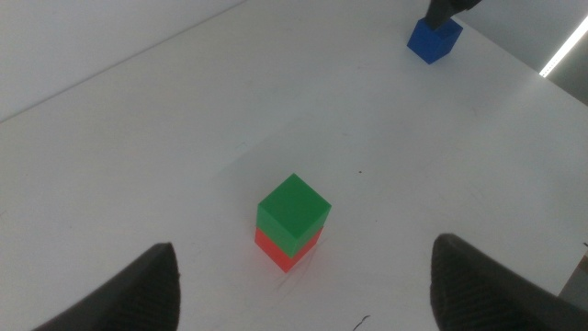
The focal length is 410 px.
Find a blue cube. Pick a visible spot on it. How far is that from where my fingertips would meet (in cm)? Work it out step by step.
Where the fingertips would meet: pixel (311, 267), depth ≈ 11.9 cm
Blue cube: pixel (432, 42), depth ≈ 64.0 cm
Forward = object depth − fingertip depth = 64.0 − 11.9 = 52.1 cm
Right of the fingertips ≈ 20.1 cm
Down from the fingertips ≈ -22.0 cm
Total distance = √(forward² + right² + down²) = √(52.1² + 20.1² + (-22.0)²) = 60.0 cm
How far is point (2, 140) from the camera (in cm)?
53.0
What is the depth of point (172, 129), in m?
0.563
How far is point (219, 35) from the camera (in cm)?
66.5
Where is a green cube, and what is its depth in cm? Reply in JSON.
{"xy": [292, 211], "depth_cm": 37.3}
